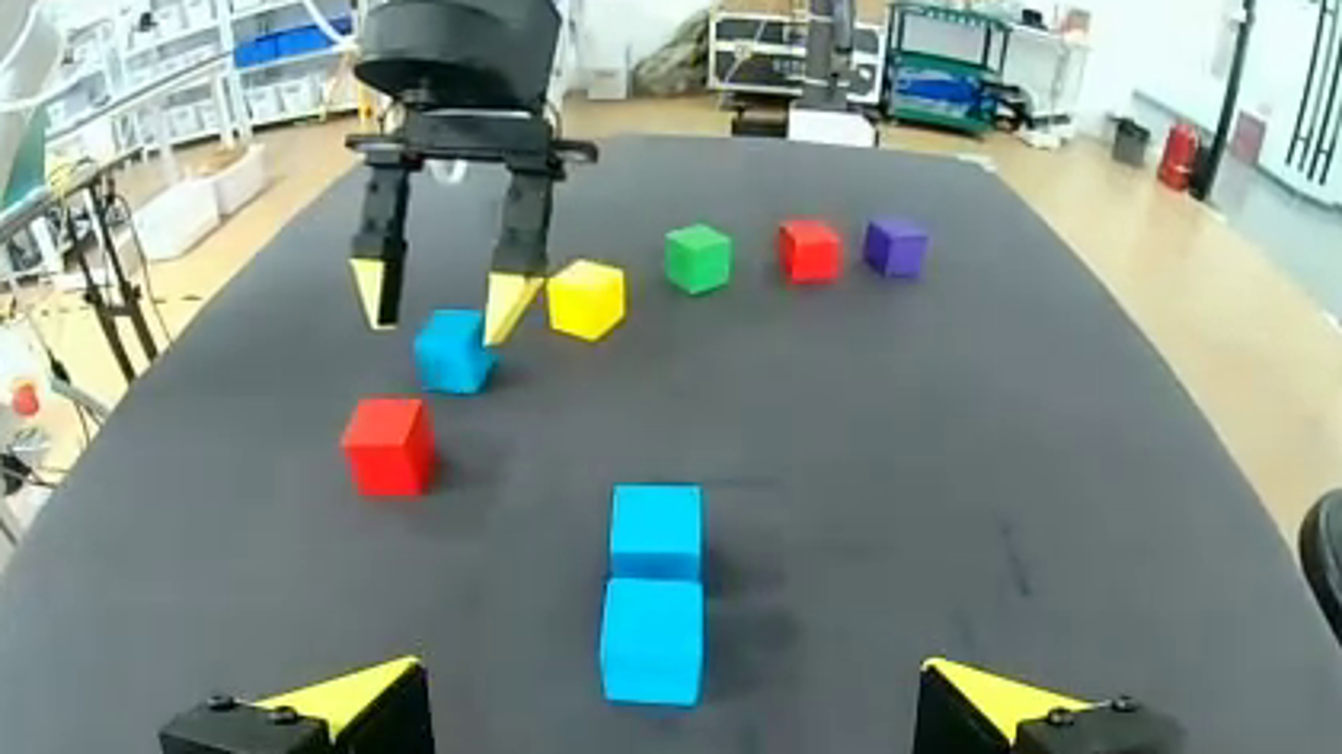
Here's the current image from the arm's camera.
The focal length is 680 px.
Question: Find the true width of the blue cube @ x=653, y=630. Round it.
Answer: 3 cm

Question: Which of these is closer to the viewer: the red cube @ x=391, y=442 or the yellow cube @ x=589, y=295?
Answer: the red cube

Question: For the log: distance between the yellow cube @ x=589, y=295 and the green cube @ x=694, y=250? Round it.
Answer: 8 cm

